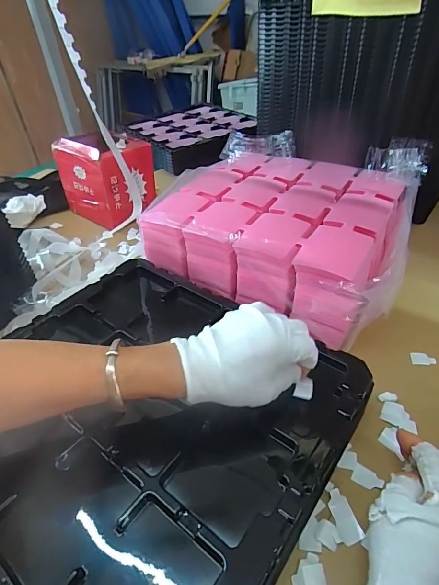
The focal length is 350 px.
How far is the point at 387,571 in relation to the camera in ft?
0.751

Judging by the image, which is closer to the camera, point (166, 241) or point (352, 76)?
point (166, 241)

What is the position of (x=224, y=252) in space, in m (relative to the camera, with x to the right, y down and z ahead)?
(0.007, -0.052, 0.459)

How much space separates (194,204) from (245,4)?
198.8 centimetres

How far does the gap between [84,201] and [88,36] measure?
1.051m

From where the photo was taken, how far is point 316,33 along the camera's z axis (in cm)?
56.7

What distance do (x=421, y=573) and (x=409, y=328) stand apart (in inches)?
11.39

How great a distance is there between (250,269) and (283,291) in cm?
5.0

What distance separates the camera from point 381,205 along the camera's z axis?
46.9 cm

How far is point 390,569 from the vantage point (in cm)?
22.9

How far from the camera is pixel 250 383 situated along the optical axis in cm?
29.0

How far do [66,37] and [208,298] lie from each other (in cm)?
36.7

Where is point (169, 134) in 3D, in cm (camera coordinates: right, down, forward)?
(-13.6, -43.4, 97.1)

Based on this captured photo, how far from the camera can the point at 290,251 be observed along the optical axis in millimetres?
410

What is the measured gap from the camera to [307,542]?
0.291 m

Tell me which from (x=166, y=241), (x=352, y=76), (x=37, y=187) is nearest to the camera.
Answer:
(x=166, y=241)

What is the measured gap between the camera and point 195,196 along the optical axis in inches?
21.34

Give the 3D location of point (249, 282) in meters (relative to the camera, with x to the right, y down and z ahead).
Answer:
(0.039, -0.013, 0.463)

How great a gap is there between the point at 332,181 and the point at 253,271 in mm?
209

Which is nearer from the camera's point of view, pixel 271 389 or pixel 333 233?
pixel 271 389

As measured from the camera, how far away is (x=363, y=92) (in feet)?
1.884

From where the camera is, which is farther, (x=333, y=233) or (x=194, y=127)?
(x=194, y=127)

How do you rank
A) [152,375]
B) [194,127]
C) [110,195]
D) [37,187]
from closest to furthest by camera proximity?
[152,375] < [110,195] < [37,187] < [194,127]
